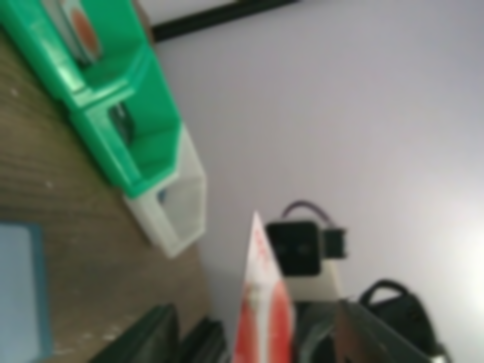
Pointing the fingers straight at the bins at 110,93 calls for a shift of 15 cm to the left and 3 cm up.
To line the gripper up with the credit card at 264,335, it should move 0 cm to the right and 2 cm down.
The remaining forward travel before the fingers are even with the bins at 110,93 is 28 cm.
